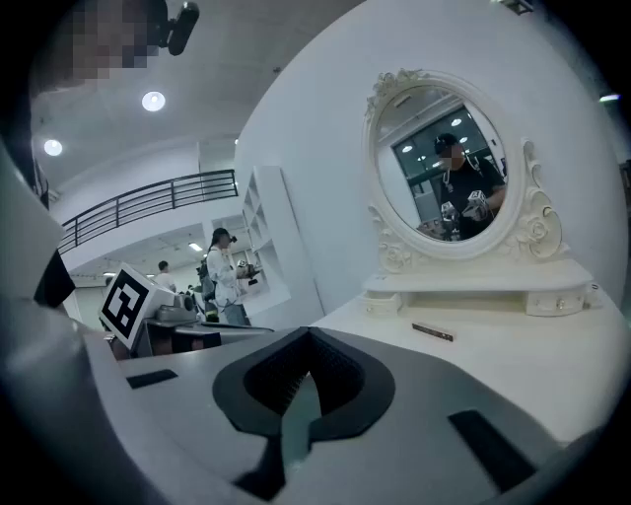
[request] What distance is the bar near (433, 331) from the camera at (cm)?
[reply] 30.3
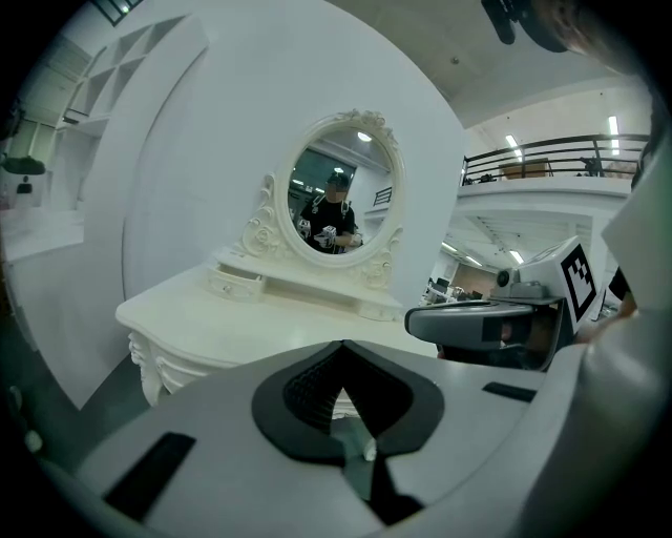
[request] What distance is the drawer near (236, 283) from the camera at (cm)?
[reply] 41.2
